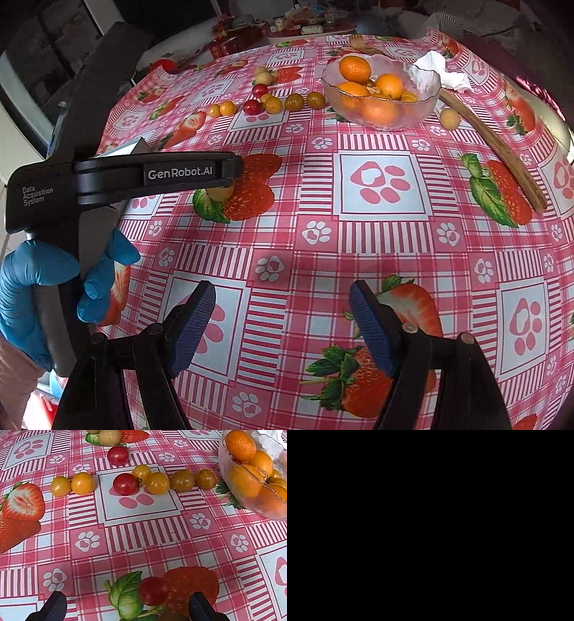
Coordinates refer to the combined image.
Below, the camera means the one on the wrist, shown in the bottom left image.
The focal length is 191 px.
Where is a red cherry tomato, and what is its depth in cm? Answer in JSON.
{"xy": [153, 591], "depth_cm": 11.6}
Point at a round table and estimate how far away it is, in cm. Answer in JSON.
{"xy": [94, 548], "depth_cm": 14.7}
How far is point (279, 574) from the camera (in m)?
0.131
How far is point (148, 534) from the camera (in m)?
0.152
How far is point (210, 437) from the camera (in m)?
0.230
